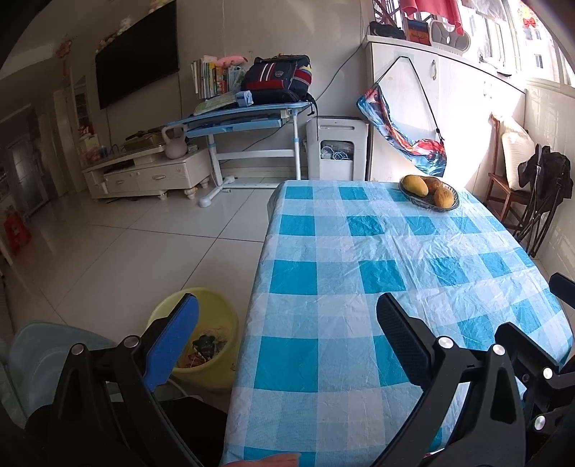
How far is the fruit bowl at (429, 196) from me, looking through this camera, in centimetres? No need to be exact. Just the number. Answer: 41
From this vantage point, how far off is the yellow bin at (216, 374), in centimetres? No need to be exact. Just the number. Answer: 37
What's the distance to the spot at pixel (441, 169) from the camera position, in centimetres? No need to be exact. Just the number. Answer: 105
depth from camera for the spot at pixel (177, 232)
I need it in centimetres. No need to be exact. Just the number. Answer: 115
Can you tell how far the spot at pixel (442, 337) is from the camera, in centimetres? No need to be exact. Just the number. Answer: 6
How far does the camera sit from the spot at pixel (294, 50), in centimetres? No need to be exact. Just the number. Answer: 108
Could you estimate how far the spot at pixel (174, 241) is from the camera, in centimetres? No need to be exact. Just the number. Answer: 108
